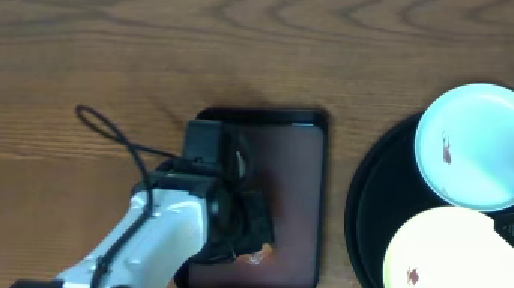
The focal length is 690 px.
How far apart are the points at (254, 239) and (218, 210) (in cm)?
16.3
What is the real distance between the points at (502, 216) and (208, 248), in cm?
35.8
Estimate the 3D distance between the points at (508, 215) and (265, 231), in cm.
29.7
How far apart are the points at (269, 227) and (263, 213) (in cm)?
1.8
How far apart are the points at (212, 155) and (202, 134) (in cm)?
2.6
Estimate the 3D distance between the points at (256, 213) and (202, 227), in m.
0.199
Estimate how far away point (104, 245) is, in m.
0.535
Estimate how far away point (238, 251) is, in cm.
82.2
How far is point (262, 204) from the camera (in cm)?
82.8
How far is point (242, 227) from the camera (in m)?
0.793
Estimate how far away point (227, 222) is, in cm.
70.1
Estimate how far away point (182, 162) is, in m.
0.719
